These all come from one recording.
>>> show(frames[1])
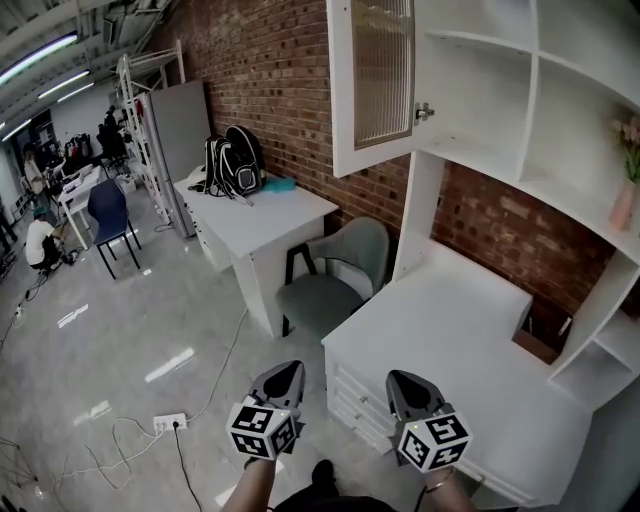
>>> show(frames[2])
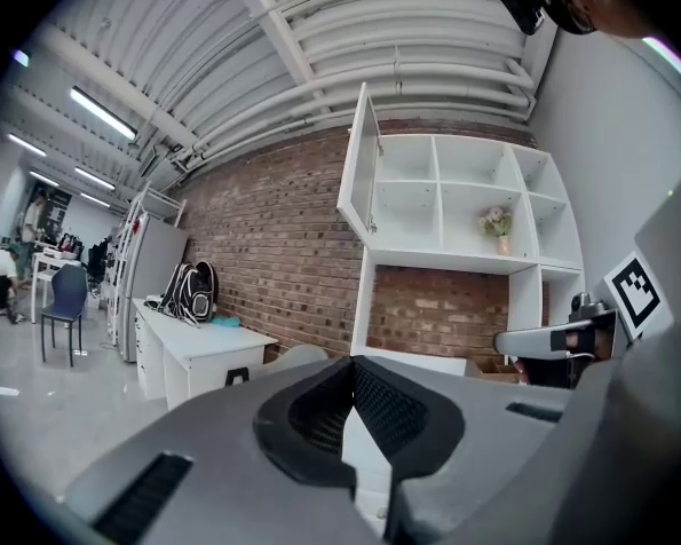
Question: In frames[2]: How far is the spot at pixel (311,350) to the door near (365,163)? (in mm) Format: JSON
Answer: {"result_mm": 939}

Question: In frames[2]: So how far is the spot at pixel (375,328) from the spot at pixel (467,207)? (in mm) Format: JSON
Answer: {"result_mm": 787}

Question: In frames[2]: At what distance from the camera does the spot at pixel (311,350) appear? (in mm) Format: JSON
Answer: {"result_mm": 916}

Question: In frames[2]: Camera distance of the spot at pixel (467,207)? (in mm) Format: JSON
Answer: {"result_mm": 722}

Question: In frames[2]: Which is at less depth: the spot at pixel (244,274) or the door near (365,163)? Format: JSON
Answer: {"result": "door near (365,163)"}

